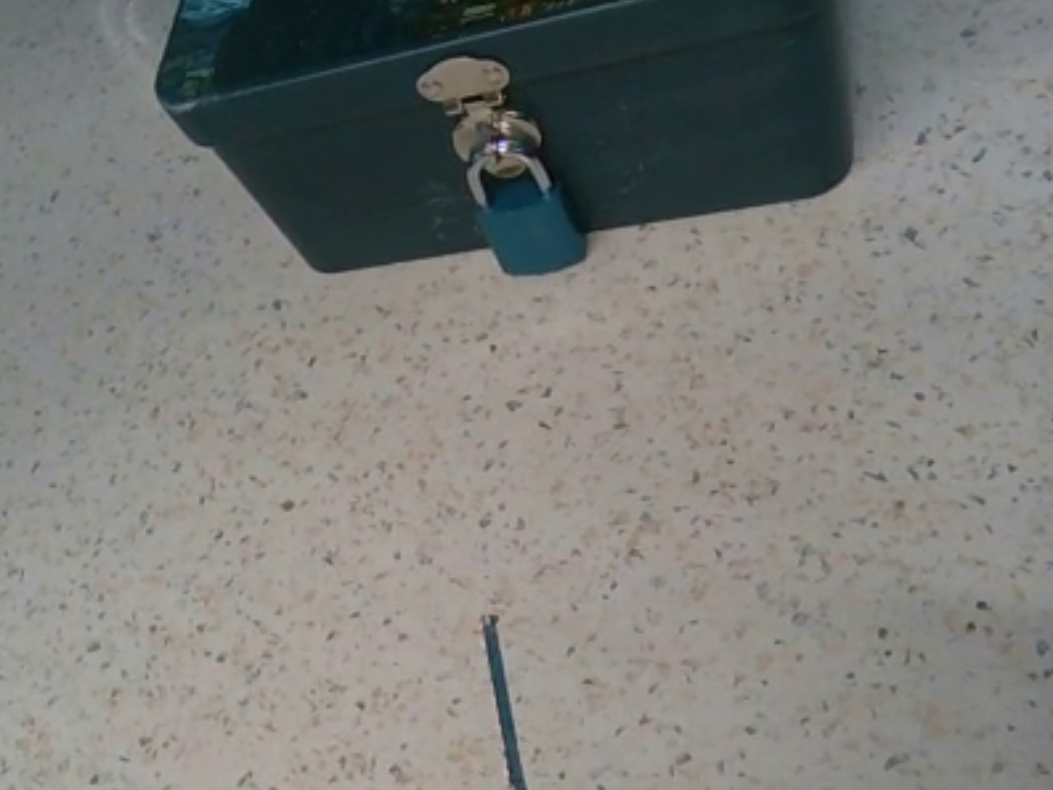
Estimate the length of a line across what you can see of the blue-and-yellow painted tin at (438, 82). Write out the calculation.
Physical size ≈ 17.6 cm
Edge pixels: (155, 82), (844, 82)
Size in the image = 844 − 155 = 689 px
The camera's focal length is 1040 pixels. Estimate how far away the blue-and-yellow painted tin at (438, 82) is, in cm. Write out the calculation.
Depth = focal length × physical size / size in the image = 1040 × 17.6 / 689 = 26.6 cm
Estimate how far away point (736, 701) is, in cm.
23.0
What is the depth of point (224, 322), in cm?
33.6
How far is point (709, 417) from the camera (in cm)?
26.1
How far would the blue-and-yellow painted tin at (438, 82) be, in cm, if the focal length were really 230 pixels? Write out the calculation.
Depth = focal length × physical size / size in the image = 230 × 17.6 / 689 = 5.9 cm
